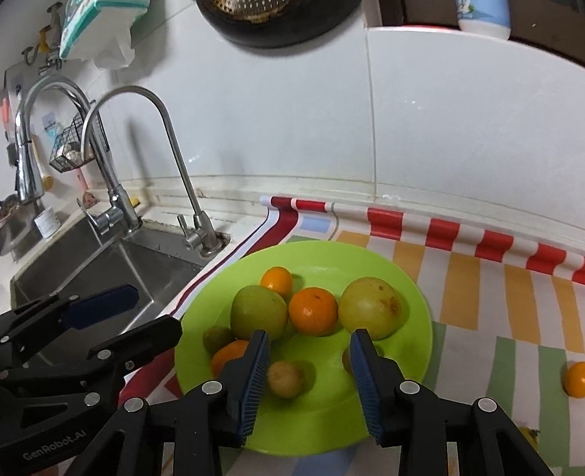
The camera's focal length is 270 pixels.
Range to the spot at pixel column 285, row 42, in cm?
25 cm
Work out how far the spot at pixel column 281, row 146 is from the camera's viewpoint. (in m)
0.35 m
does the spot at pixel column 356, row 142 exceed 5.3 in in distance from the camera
Yes
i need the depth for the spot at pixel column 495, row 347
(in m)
0.17 m
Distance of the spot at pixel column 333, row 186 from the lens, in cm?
35 cm
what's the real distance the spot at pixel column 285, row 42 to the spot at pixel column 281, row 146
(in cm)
14 cm
